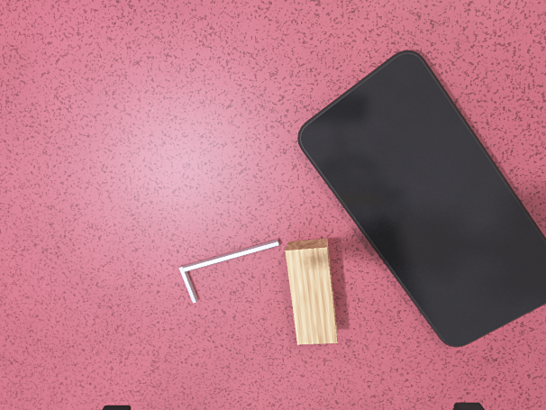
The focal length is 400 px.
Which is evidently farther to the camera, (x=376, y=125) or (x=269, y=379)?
(x=269, y=379)

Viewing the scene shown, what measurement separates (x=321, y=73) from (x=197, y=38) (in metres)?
0.072

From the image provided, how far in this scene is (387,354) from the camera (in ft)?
0.833

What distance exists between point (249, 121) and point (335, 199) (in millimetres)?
68

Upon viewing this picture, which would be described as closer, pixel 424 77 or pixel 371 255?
pixel 424 77

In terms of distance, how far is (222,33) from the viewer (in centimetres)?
22.5

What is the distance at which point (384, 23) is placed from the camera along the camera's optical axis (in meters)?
0.213

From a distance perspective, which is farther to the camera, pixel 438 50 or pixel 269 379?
pixel 269 379

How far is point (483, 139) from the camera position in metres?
0.218

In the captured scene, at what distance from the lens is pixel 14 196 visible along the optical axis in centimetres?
26.7

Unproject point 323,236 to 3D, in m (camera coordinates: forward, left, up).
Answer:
(0.243, -0.030, -0.019)

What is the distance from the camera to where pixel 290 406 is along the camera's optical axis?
0.273 m

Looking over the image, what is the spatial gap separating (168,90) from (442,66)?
15.1cm

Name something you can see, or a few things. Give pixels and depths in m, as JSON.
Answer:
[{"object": "hex key", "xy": [221, 259], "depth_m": 0.251}, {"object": "block", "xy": [312, 291], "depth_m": 0.234}, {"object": "phone", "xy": [432, 201], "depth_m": 0.221}]

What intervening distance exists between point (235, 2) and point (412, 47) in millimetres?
97

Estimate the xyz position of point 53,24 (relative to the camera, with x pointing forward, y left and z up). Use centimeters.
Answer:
(23.7, 12.9, 10.6)

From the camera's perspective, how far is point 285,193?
0.788ft

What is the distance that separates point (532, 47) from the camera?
0.205 meters
